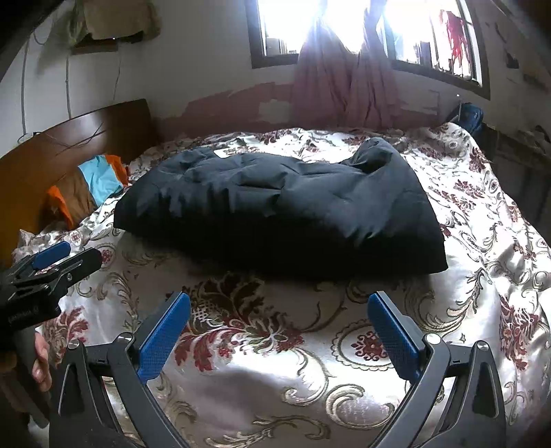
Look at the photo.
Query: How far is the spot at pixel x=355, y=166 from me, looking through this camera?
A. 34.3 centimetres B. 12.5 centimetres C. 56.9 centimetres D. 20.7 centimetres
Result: A
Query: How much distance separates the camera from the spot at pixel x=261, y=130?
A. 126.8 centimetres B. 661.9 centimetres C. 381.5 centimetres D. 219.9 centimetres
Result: A
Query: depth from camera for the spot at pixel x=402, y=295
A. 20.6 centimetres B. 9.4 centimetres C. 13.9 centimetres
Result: A
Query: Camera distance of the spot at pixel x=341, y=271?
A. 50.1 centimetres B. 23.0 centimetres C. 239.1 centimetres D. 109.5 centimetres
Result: B
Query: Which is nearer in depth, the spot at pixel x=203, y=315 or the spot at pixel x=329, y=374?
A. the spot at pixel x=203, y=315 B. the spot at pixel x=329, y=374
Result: B
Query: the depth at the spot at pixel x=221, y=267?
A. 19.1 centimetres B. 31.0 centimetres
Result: B
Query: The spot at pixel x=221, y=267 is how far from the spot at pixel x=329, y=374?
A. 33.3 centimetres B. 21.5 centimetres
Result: B
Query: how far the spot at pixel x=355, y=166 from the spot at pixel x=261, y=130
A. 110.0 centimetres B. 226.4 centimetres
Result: A
